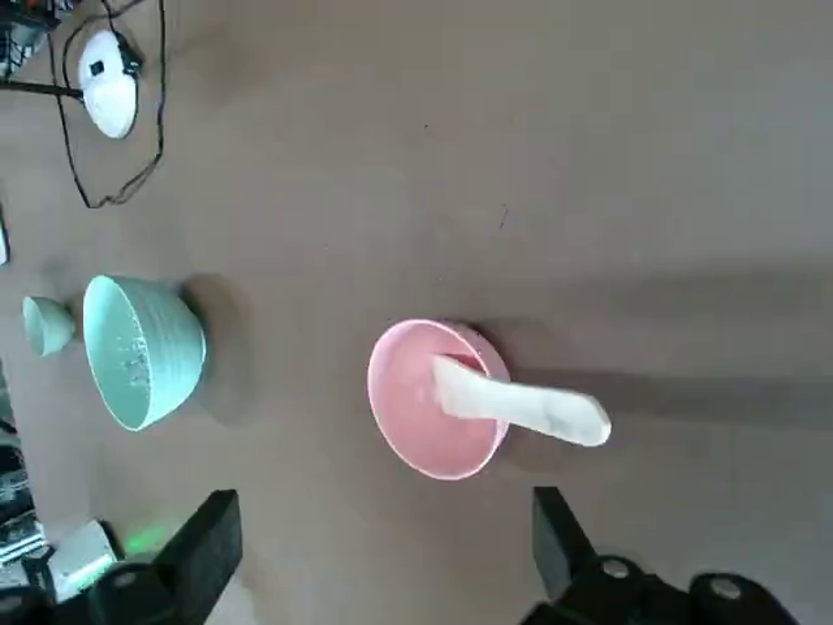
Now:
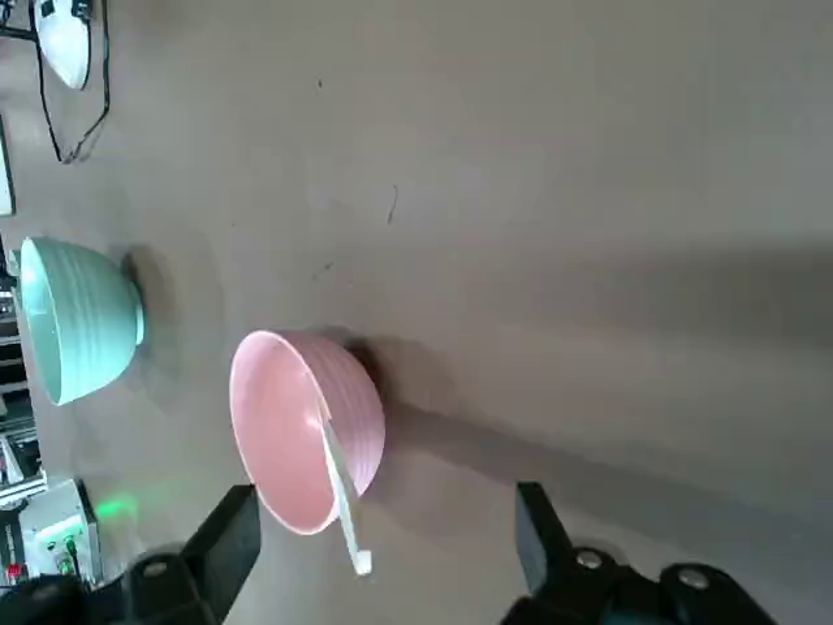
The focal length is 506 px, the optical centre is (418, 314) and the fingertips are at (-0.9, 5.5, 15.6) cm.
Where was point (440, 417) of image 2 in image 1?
[561, 372]
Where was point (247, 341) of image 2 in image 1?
[394, 330]
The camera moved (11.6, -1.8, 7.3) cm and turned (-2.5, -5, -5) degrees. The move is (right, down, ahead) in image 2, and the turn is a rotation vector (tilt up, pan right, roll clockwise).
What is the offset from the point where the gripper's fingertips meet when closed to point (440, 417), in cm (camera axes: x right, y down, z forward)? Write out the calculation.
Match in image 1: (561, 372)
Lens distortion: small
Corrected for the turn = (561, 372) rotated by (2.5, 5, 5) degrees = (604, 366)
Disparity in x = 604 - 440 = 164 px
Pixels from centre = 604 - 418 = 186 px
Depth = (focal length * move right - pixels from centre * move ahead) / disparity = (506 * 11.6 - 186 * 7.3) / 164 = (5869.6 - 1357.8) / 164 = 4511.8 / 164 = 27.5 cm
Right of the camera = (x - centre x) * depth / focal length = (440 - 418) * 27.5 / 506 = 1.2 cm
Down from the camera = (y - centre y) * depth / focal length = (417 - 314) * 27.5 / 506 = 5.6 cm
From the fingertips = (right, down, depth) - fingertips = (1.2, 5.6, 27.5) - (-0.9, 5.5, 15.6) = (2.1, 0.1, 11.9) cm
Is that point where the fingertips would close? no
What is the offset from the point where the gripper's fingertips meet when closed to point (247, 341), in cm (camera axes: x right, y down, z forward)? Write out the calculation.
Match in image 1: (394, 330)
Lens distortion: small
Corrected for the turn = (394, 330) rotated by (2.5, 5, 5) degrees = (438, 308)
Disparity in x = 438 - 247 = 191 px
Pixels from centre = 438 - 418 = 20 px
Depth = (focal length * move right - pixels from centre * move ahead) / disparity = (506 * 11.6 - 20 * 7.3) / 191 = (5869.6 - 146) / 191 = 5723.6 / 191 = 30.0 cm
Right of the camera = (x - centre x) * depth / focal length = (247 - 418) * 30.0 / 506 = -10.1 cm
Down from the camera = (y - centre y) * depth / focal length = (341 - 314) * 30.0 / 506 = 1.6 cm
From the fingertips = (right, down, depth) - fingertips = (-10.1, 1.6, 30.0) - (-0.9, 5.5, 15.6) = (-9.2, -3.9, 14.4) cm
Is that point where the fingertips would close? no
